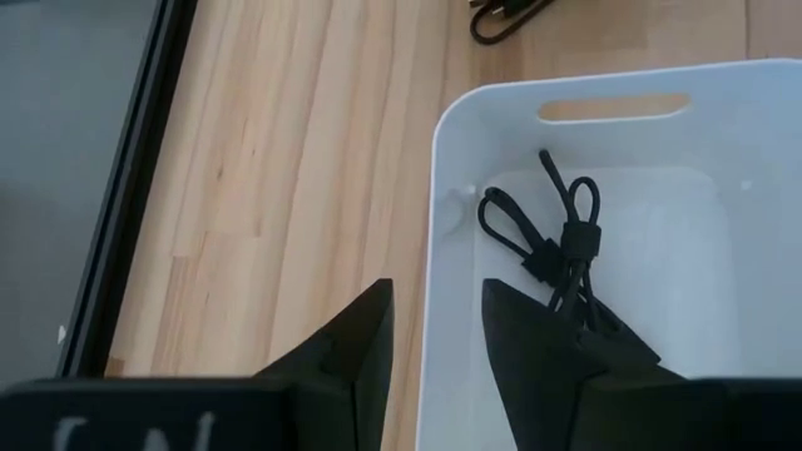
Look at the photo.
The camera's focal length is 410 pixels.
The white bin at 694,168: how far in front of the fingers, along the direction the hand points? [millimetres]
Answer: 103 mm.
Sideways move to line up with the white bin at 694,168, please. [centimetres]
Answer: Right by 13.5 cm.
